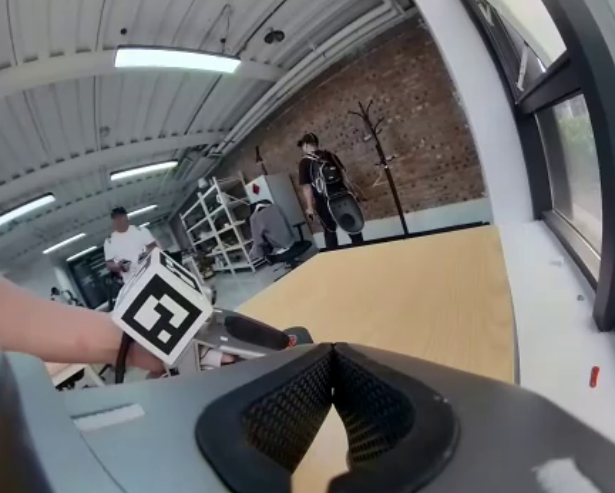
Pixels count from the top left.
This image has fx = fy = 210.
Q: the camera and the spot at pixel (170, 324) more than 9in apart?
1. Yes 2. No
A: 2
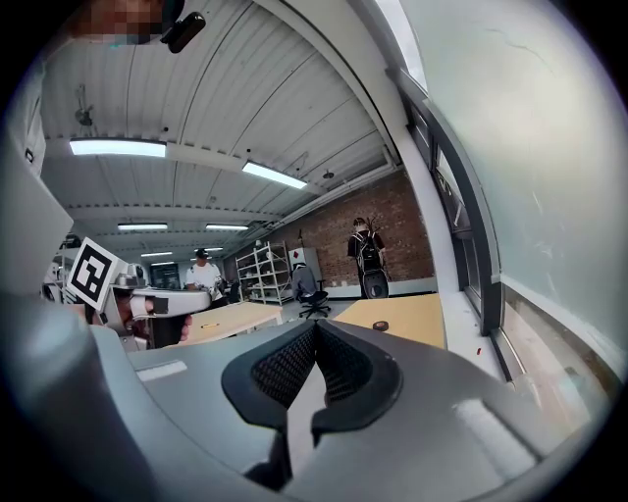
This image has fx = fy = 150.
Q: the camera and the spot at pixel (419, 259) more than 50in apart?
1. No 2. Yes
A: 2
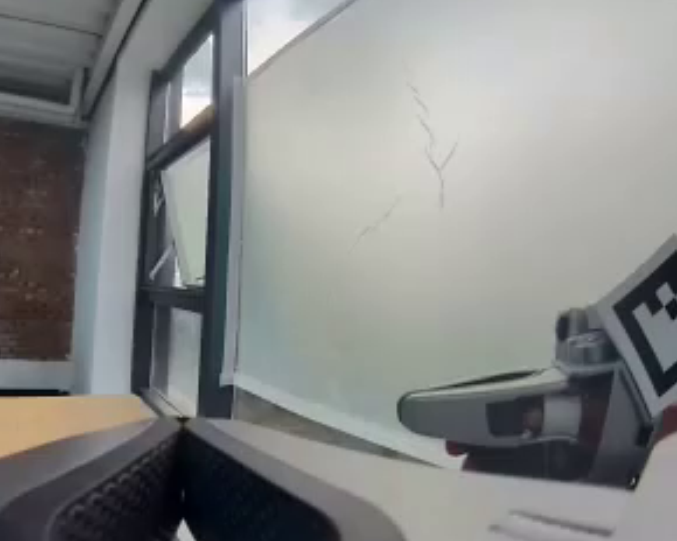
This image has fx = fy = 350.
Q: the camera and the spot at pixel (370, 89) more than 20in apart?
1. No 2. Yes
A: 2
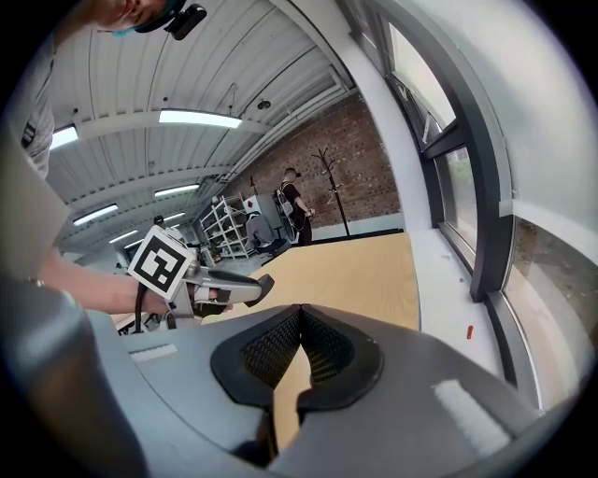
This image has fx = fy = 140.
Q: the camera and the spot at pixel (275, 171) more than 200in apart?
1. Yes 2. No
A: 2
